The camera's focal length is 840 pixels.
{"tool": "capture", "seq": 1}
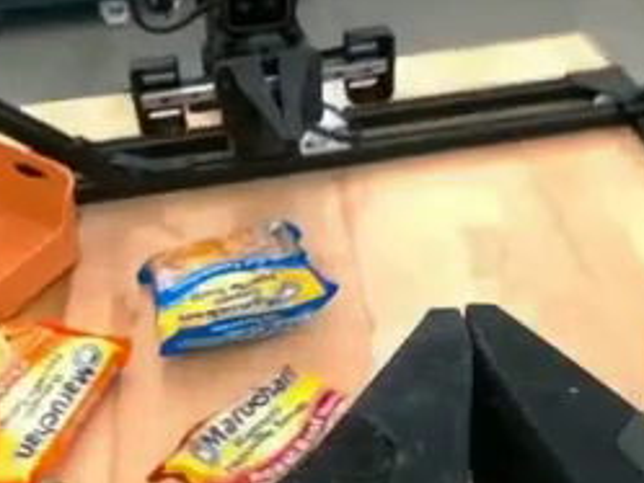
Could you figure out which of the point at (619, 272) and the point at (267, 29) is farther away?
point at (619, 272)
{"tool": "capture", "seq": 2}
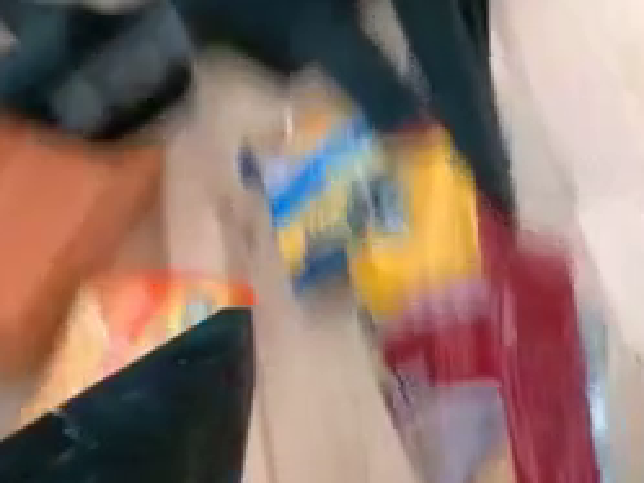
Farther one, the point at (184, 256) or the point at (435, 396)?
point at (184, 256)
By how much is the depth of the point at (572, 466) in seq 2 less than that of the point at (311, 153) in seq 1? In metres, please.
0.648
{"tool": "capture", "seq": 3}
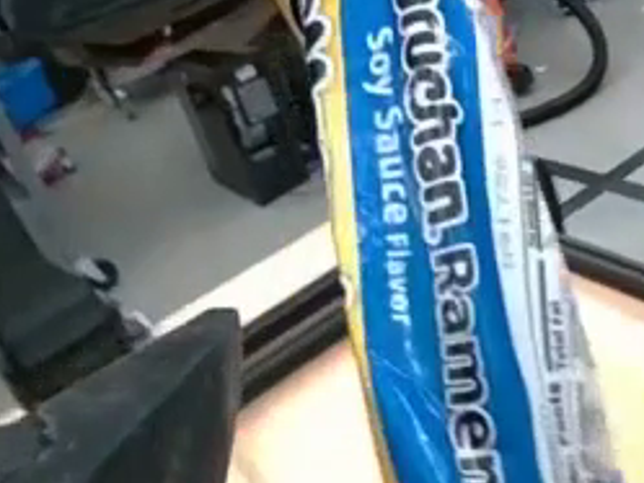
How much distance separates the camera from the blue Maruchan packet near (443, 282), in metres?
0.137
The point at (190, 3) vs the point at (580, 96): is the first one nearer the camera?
Yes.
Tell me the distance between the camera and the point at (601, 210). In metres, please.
2.241
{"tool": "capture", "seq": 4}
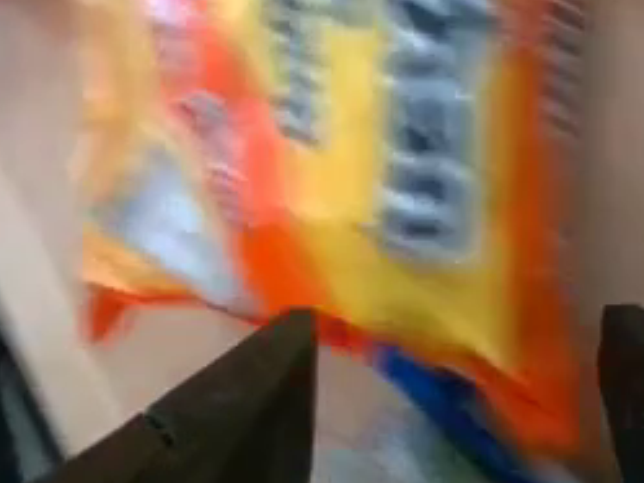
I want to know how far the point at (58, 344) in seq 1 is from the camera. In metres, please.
0.618
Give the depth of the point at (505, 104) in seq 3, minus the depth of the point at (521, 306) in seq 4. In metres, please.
0.038
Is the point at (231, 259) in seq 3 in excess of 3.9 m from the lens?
No.
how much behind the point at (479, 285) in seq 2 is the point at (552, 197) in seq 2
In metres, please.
0.292
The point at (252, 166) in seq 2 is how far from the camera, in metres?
0.502
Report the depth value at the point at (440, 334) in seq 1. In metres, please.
0.095
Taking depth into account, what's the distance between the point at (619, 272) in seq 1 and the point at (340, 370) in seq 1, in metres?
0.241
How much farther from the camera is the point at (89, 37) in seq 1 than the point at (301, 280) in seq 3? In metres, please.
1.931
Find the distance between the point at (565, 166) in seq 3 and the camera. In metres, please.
2.510
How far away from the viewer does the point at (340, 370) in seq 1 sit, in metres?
0.622
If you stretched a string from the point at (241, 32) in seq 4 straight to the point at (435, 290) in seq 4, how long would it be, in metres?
0.049
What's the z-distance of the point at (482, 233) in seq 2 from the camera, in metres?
0.158
